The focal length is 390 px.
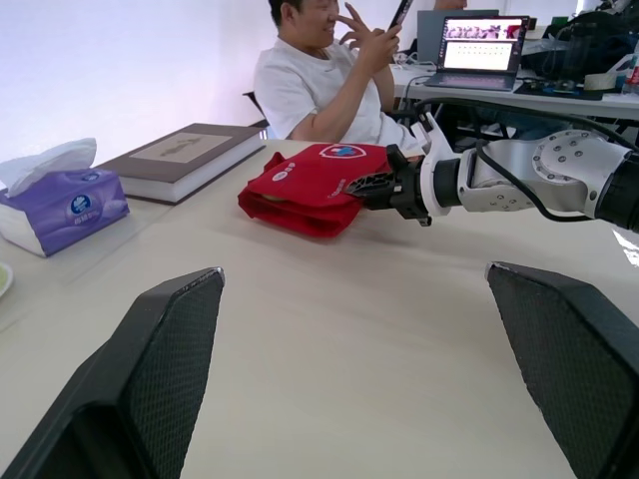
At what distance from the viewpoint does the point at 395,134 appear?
1.148 m

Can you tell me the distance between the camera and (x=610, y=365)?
61 millimetres

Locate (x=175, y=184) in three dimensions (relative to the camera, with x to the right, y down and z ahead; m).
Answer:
(-0.203, -0.080, 0.534)

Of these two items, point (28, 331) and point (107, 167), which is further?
point (107, 167)

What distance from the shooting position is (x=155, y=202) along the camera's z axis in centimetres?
55.7

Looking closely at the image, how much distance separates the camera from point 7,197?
1.421 ft

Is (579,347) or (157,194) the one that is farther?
(157,194)

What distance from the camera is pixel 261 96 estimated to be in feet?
3.426

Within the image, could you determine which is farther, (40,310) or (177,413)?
(40,310)

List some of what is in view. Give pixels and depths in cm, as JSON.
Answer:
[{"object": "pouch", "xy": [311, 179], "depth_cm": 46.4}, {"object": "person", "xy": [329, 79], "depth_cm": 109.0}]

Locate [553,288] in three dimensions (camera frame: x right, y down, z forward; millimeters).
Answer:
(45, 9, 75)

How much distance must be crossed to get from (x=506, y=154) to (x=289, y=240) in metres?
0.242

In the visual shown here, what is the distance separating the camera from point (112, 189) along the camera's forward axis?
1.635 feet

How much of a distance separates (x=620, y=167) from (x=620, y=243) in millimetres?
192

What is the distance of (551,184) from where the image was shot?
0.295m

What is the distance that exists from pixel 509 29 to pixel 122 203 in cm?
151.3

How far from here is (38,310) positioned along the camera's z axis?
35.8cm

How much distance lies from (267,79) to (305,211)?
2.362 ft
